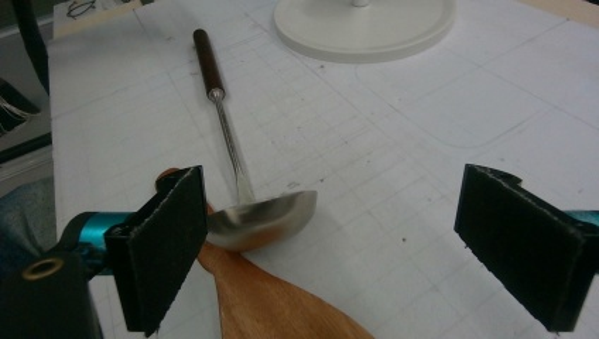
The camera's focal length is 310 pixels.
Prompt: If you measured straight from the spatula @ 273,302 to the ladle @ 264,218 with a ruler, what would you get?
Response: Close to 4.6 cm.

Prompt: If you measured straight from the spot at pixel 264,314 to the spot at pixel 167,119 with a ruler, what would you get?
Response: Close to 20.3 cm.

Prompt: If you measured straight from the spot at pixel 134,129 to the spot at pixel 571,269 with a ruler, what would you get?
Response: Close to 30.7 cm.

